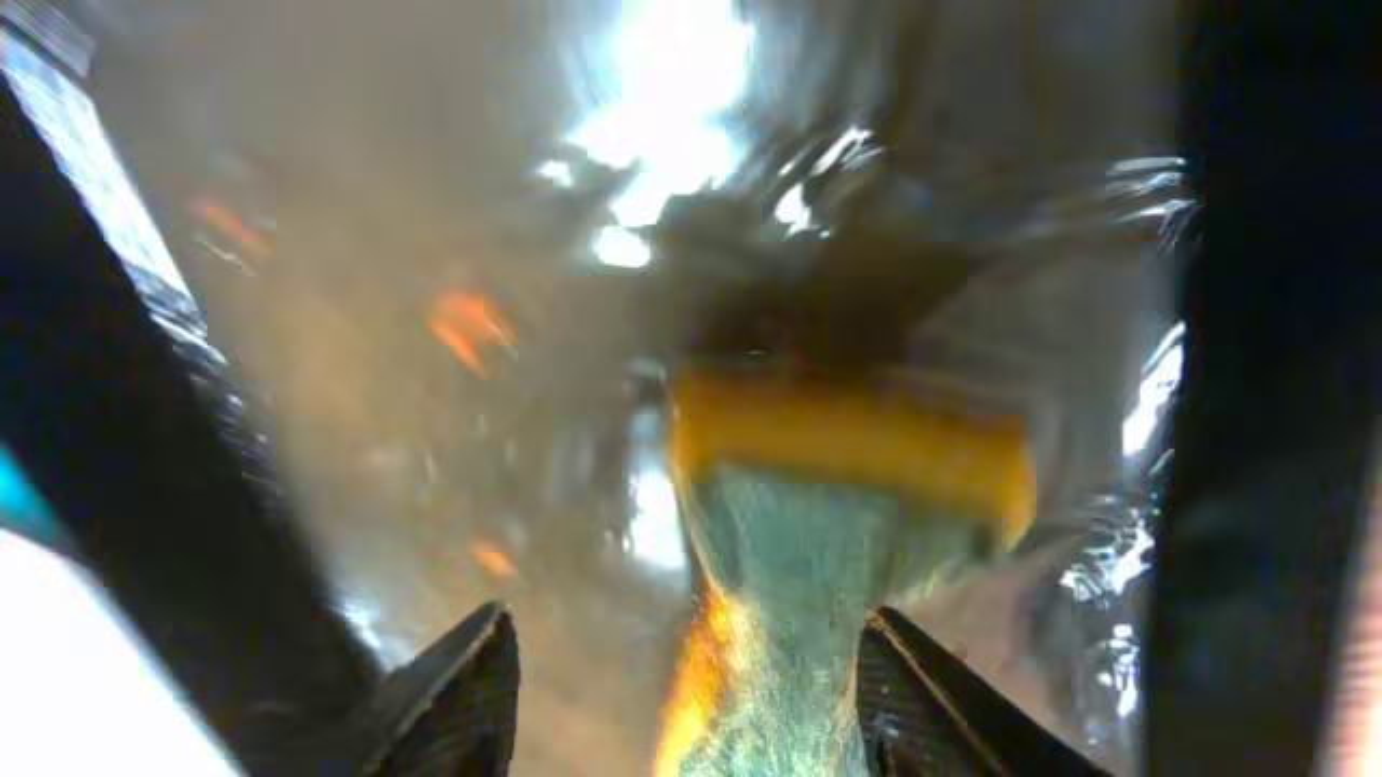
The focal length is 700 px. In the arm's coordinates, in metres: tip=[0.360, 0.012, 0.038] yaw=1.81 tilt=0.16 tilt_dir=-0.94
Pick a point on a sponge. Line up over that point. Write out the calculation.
Sponge: at (841, 467)
Where the gripper would land: (701, 554)
Gap right in the picture ~ 0.020 m
Gap up in the picture ~ 0.016 m
Picture right, in the arm's axes = (cos(yaw), sin(yaw)) = (cos(1.81), sin(1.81)) = (-0.237, 0.972)
Picture up, in the arm's axes = (-sin(yaw), cos(yaw)) = (-0.972, -0.237)
Move = gap right * picture right + gap up * picture up = 0.020 * (-0.237, 0.972) + 0.016 * (-0.972, -0.237) = (-0.020, 0.016) m
Goal = tip + move = (0.360, 0.012) + (-0.020, 0.016) = (0.340, 0.028) m
Distance to move = sqrt((-0.020)**2 + 0.016**2) = 0.026 m
Lined up before moving (within 0.02 m)? 0.026 >= 0.02, so no
